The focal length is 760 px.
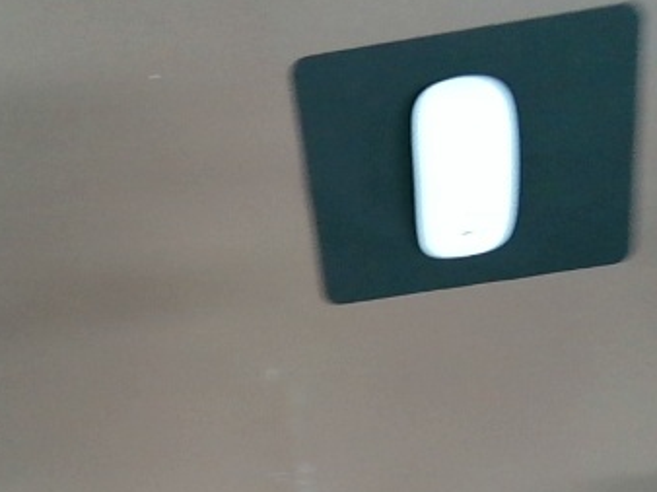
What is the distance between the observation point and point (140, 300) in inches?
19.62

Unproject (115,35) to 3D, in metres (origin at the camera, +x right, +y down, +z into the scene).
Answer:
(-0.123, -0.120, 0.438)

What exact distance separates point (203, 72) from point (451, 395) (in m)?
0.282

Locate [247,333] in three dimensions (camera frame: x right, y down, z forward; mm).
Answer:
(-56, 61, 514)

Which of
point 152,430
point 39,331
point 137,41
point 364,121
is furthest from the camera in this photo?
point 152,430

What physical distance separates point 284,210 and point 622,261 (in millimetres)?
227

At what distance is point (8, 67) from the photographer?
1.439ft

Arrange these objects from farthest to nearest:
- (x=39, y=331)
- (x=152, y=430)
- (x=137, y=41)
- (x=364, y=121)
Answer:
(x=152, y=430)
(x=39, y=331)
(x=364, y=121)
(x=137, y=41)

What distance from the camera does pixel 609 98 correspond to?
0.477 metres

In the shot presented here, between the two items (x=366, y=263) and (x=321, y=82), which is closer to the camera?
(x=321, y=82)

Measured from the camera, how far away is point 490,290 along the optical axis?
51.8 cm

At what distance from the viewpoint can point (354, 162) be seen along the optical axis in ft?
1.568

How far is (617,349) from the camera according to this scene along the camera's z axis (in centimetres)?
54.2

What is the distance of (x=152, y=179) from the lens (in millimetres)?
470

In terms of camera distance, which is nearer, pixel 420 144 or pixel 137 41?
pixel 137 41

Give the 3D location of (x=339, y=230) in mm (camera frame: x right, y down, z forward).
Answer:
(6, -9, 493)

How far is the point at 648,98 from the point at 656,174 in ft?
0.161

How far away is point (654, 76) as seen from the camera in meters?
0.475

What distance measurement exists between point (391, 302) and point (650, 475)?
0.843ft

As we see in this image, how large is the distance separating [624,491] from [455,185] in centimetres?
29.4

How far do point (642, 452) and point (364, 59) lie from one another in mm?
363

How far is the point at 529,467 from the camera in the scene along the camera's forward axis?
0.575 m

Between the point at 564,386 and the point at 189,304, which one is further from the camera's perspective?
the point at 564,386
